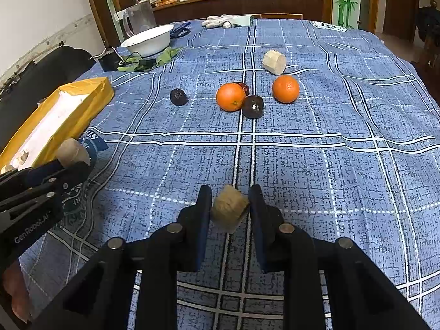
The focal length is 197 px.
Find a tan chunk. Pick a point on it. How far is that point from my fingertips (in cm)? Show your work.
Where the fingertips would meet: at (230, 196), depth ~ 12.9 cm
Tan chunk: at (229, 208), depth ~ 9.9 cm
Ahead = object depth - fingertip depth = 9.9 - 12.9 = -3.0 cm
Right of the fingertips ~ 0.0 cm
Down from the fingertips ~ -0.2 cm
Straight-line distance = sqrt(ahead**2 + right**2 + down**2) = sqrt((-3.0)**2 + 0.0**2 + (-0.2)**2) = 3.0 cm
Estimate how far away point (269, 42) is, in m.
0.400
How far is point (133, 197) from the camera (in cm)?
16.9
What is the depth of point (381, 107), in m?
0.196
